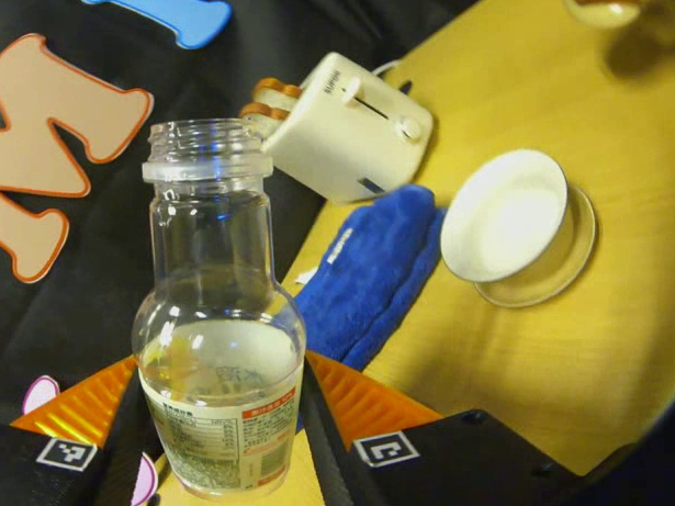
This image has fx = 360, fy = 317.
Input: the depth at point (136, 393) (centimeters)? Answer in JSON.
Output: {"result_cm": 9.8}
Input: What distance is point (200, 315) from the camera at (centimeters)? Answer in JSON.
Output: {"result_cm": 9.4}
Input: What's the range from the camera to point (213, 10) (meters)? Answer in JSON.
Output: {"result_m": 0.464}
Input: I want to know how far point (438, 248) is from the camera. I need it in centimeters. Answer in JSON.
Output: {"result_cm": 30.6}
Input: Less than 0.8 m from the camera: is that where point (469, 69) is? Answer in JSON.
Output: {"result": true}
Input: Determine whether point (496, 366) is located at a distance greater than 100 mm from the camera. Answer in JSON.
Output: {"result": true}
